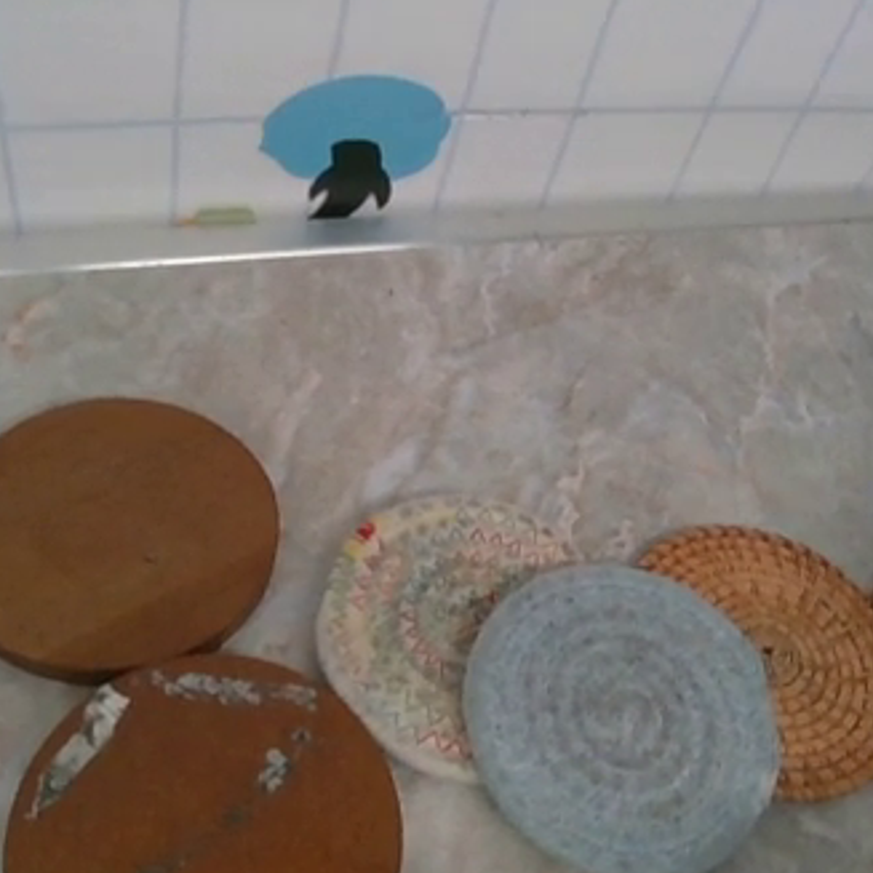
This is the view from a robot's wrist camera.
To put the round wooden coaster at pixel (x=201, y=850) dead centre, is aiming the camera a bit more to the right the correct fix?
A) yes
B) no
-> B)
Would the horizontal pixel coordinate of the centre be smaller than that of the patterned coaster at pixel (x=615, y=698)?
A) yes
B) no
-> A)
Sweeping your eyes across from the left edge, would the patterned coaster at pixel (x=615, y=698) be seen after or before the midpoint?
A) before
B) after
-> B)
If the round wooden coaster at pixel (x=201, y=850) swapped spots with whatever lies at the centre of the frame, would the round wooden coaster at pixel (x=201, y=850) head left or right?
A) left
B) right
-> B)
